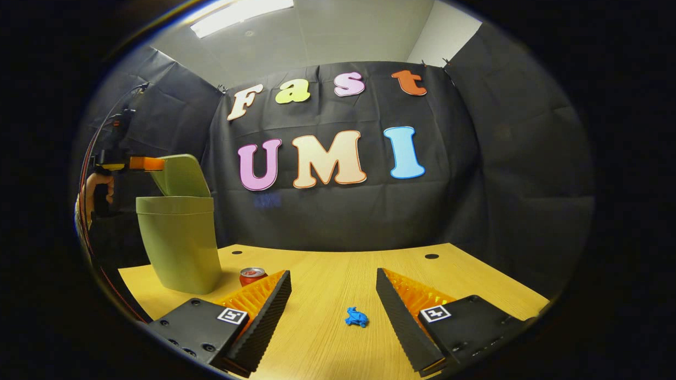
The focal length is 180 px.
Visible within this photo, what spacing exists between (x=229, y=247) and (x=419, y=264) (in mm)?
910

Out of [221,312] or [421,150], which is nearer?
[221,312]

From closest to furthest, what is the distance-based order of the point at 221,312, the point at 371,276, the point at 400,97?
1. the point at 221,312
2. the point at 371,276
3. the point at 400,97

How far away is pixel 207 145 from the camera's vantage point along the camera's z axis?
978 millimetres

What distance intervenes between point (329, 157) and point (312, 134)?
0.167 metres

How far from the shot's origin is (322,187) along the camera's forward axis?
2.573ft

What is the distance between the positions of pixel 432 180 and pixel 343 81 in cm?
78.3

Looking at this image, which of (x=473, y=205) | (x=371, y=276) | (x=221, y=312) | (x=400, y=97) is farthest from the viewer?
(x=400, y=97)

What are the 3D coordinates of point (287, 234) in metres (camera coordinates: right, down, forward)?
(-0.240, 0.238, 0.804)

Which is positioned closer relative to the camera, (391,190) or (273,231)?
(391,190)

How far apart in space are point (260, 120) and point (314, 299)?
1.035 meters

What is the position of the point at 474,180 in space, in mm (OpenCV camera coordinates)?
(646, -73, 669)

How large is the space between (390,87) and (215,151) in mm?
1154

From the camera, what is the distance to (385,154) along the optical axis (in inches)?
29.36

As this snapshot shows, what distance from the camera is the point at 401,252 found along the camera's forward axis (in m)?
0.647

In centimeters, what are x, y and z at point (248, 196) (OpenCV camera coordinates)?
(-47.0, 2.6, 86.4)

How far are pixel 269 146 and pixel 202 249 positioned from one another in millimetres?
687

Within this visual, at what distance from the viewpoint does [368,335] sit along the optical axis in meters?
0.200

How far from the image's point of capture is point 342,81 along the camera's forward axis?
0.868 meters

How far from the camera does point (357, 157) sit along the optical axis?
0.768 m

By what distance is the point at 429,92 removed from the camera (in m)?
0.755

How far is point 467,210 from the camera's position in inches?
26.26
